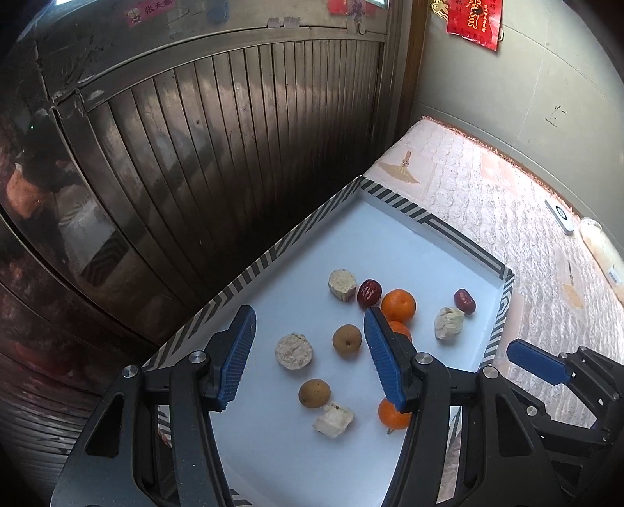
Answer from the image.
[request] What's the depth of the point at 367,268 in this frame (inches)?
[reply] 9.7
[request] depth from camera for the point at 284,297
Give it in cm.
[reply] 22.7
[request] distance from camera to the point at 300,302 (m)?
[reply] 0.224
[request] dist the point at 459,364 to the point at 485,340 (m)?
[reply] 0.039
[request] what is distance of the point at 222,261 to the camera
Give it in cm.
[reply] 34.3
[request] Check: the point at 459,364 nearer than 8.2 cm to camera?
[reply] no
